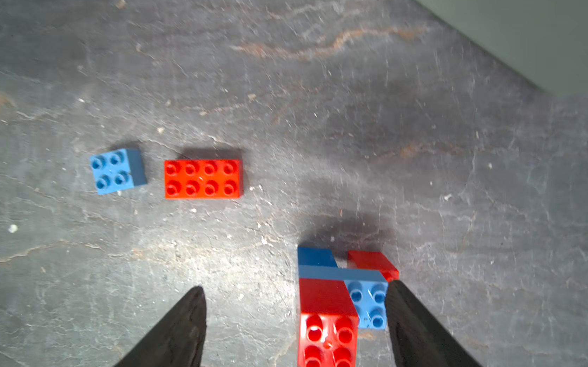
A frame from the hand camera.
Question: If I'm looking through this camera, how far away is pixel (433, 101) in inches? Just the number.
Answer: 8.5

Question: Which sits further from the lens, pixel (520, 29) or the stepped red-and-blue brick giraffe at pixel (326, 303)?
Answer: pixel (520, 29)

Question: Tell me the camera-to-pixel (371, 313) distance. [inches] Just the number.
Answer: 6.5

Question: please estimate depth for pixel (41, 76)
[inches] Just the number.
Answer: 8.3

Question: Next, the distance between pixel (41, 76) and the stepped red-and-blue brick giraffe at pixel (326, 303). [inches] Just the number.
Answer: 12.0

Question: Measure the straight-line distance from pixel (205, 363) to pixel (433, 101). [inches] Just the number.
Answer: 12.5

